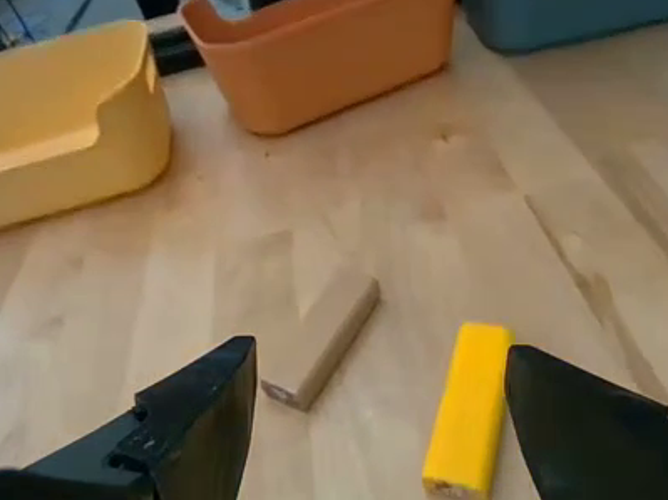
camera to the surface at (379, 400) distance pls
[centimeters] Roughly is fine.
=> Roughly 24 cm from the viewpoint.
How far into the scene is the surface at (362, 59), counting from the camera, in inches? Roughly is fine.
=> 16 in.
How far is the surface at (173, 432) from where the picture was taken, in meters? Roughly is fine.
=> I'd say 0.07 m.
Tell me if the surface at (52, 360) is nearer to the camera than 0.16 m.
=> No.
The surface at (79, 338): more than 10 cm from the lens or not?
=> Yes.
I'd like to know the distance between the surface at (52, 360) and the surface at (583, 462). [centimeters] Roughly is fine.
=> Somewhere around 30 cm.
